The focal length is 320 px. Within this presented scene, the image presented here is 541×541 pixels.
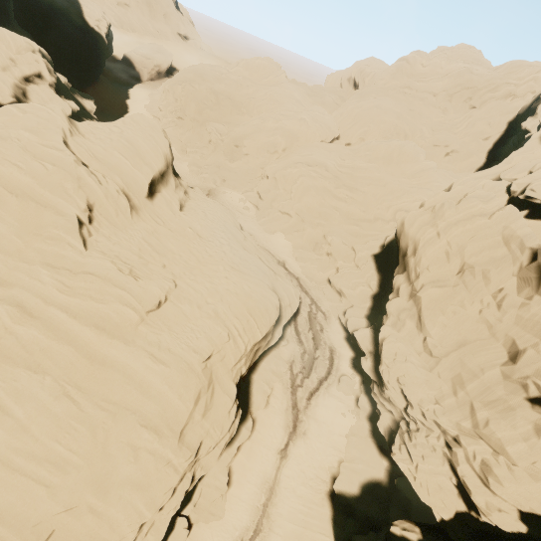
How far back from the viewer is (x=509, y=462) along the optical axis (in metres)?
14.5

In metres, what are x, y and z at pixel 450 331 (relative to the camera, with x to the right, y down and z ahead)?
(10.44, 3.51, 18.49)

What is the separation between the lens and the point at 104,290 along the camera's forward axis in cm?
1559

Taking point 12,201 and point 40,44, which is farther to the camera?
point 40,44

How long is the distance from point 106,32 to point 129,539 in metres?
70.3

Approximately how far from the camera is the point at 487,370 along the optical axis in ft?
54.2

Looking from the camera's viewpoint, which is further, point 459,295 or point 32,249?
point 459,295

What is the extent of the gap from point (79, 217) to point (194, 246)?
764cm

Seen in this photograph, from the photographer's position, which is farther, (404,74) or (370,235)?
(404,74)

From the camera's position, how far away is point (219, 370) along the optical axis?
59.2 ft

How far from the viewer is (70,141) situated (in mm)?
19713

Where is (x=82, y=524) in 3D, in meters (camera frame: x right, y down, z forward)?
(-7.73, 10.40, 13.38)

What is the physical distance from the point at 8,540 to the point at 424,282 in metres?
22.6

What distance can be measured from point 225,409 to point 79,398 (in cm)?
734

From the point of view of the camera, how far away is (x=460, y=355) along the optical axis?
18181mm

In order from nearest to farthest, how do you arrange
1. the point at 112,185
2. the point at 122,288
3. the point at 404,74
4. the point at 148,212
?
the point at 122,288
the point at 112,185
the point at 148,212
the point at 404,74

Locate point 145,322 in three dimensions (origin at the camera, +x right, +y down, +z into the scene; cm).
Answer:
(-635, 263, 1629)

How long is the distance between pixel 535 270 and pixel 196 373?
17.4m

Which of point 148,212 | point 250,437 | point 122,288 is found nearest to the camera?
point 122,288

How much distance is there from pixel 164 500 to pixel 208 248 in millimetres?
15111

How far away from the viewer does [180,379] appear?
1569 centimetres

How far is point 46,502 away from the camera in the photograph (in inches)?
500

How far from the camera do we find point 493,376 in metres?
16.2
